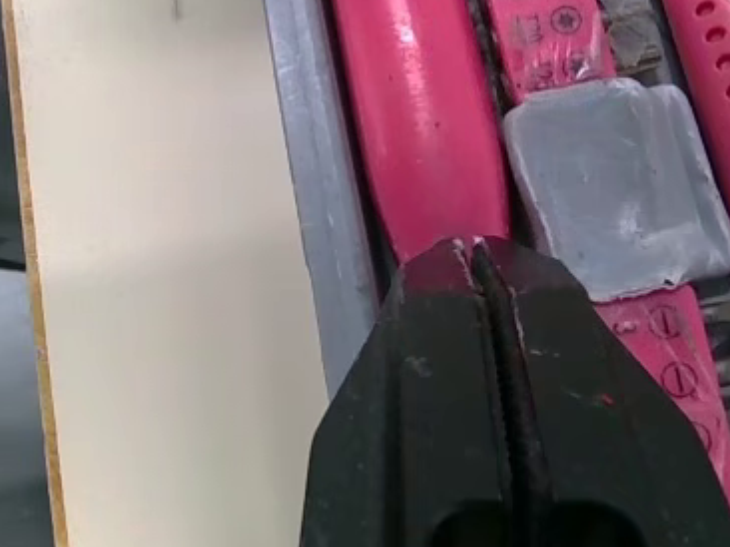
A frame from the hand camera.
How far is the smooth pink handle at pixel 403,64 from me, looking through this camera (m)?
~0.107 metres.

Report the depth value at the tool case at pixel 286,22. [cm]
~11.1 centimetres.

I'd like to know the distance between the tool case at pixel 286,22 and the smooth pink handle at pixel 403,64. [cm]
~1.9 centimetres.

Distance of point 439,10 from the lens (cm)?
~10.8 centimetres.

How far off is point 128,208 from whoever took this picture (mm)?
~161 millimetres.

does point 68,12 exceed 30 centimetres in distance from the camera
Nope.

